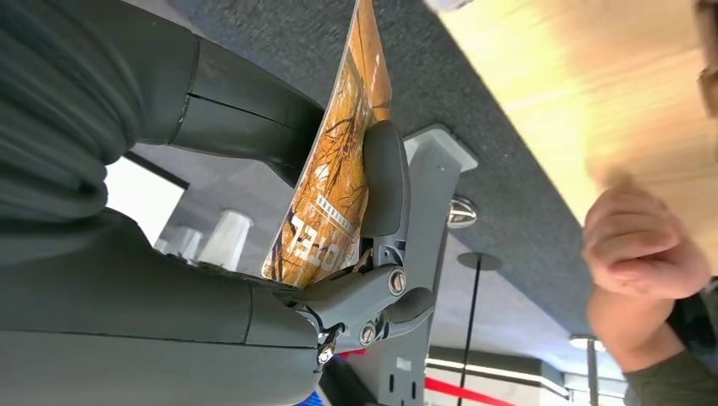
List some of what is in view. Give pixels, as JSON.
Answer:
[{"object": "card", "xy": [334, 169]}]

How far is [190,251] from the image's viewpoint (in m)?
3.41

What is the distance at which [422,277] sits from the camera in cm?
136.7

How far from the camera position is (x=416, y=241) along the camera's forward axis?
136.4 centimetres
